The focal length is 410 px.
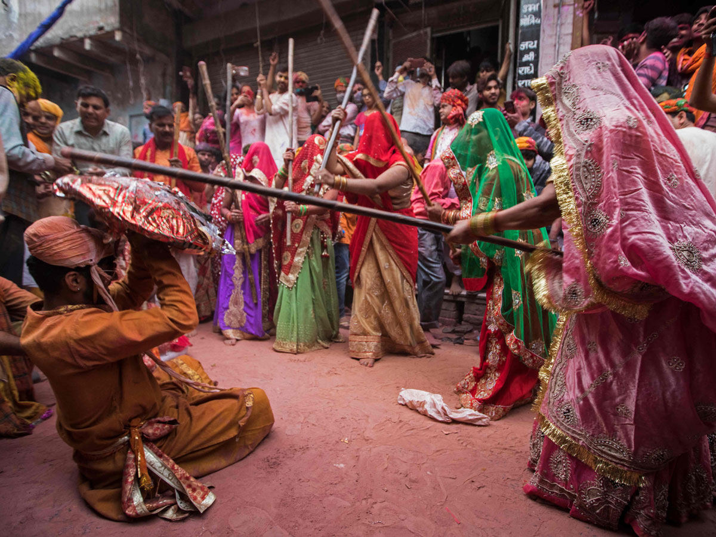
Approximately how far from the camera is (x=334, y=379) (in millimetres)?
3859

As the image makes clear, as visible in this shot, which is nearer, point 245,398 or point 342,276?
point 245,398

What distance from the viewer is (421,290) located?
19.2 feet

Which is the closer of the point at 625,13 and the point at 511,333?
the point at 511,333

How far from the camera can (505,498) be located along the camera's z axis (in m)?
2.16

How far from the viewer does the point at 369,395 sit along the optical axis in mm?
3484

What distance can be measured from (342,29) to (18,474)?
3010mm

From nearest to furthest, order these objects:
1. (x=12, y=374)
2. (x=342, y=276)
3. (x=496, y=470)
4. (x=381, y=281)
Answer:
(x=496, y=470) < (x=12, y=374) < (x=381, y=281) < (x=342, y=276)

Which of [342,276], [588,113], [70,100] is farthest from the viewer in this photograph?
[70,100]

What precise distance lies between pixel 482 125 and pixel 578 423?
230 cm

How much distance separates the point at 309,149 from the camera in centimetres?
476

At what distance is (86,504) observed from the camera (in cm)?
209

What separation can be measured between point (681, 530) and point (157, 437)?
2.56 meters

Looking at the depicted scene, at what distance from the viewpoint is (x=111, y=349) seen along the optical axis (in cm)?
182

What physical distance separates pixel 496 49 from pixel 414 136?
3017 millimetres

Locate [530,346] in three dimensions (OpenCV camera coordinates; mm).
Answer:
(1322, 600, 3162)

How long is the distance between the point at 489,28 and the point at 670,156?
8190mm

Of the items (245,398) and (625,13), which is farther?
(625,13)

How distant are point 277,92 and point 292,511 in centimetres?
812

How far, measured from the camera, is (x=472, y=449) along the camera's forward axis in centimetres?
267

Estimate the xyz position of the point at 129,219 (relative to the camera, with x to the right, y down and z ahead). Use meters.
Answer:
(-0.96, -0.20, 1.73)

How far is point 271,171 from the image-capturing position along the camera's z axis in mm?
5207

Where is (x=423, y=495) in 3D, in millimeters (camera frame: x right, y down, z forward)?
(344, 1197, 2178)
